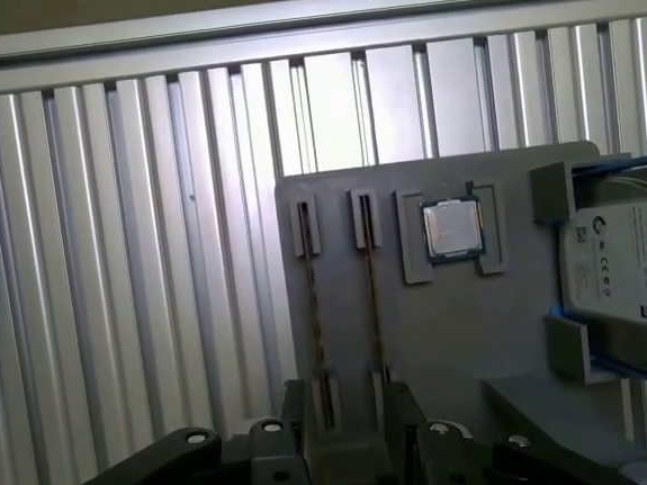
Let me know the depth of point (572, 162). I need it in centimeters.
About 24.6 cm
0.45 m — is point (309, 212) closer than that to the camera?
Yes
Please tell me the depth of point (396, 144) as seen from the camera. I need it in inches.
About 11.2 in
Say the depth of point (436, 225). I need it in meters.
About 0.269 m
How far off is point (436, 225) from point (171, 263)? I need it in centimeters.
About 16.7 cm
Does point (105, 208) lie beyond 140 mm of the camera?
Yes
